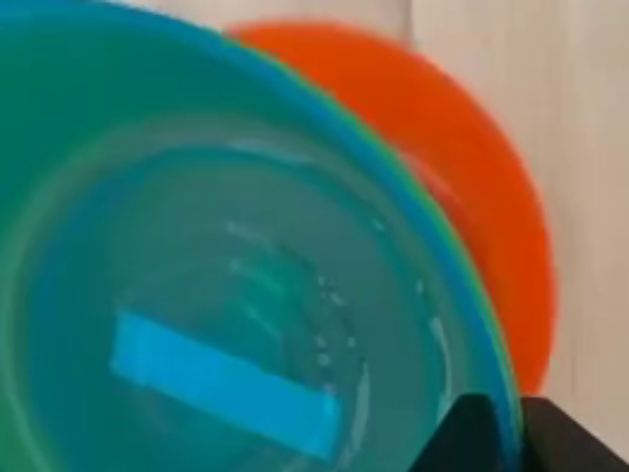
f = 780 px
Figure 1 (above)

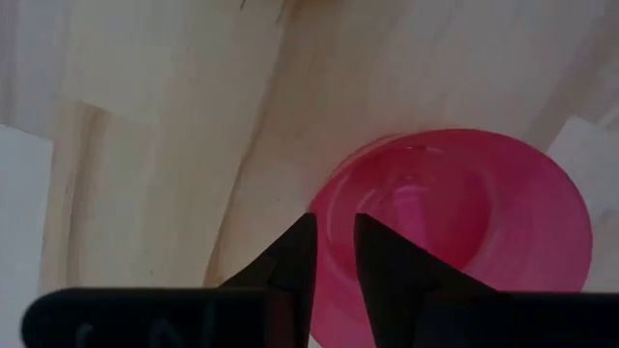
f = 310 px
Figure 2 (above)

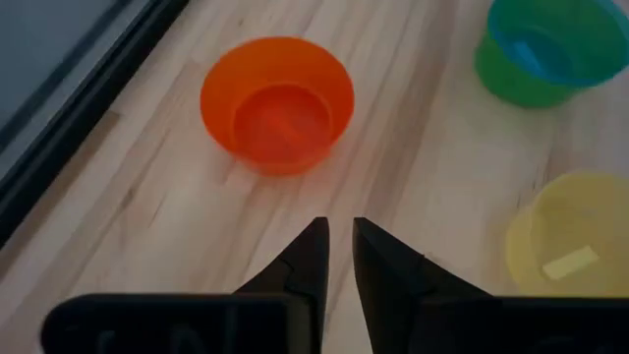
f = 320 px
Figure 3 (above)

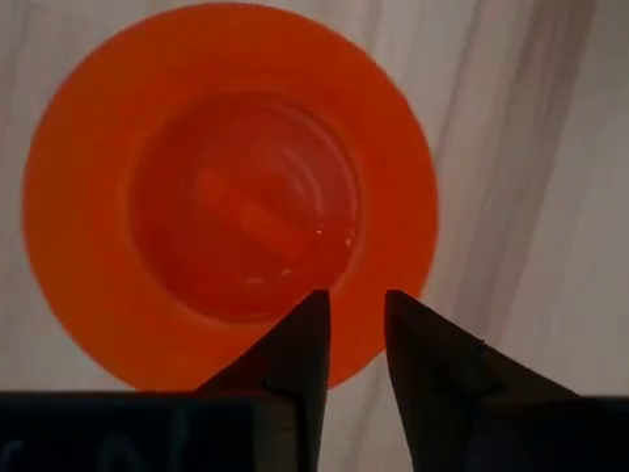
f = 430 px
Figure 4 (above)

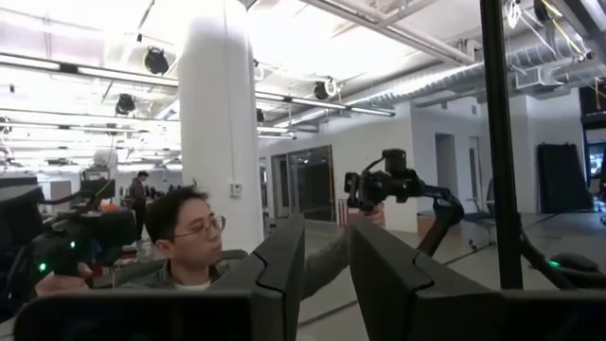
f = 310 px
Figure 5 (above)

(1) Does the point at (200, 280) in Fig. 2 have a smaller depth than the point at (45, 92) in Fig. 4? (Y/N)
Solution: N.
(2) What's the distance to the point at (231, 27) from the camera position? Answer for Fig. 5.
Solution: 280.3 cm.
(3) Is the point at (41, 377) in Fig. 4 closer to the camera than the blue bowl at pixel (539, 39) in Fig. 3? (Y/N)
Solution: Y.
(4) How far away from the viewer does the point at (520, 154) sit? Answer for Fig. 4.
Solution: 16.5 cm.
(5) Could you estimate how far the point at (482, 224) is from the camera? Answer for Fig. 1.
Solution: 20.6 cm.
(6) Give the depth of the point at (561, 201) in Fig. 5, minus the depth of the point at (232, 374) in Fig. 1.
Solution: 461.4 cm.
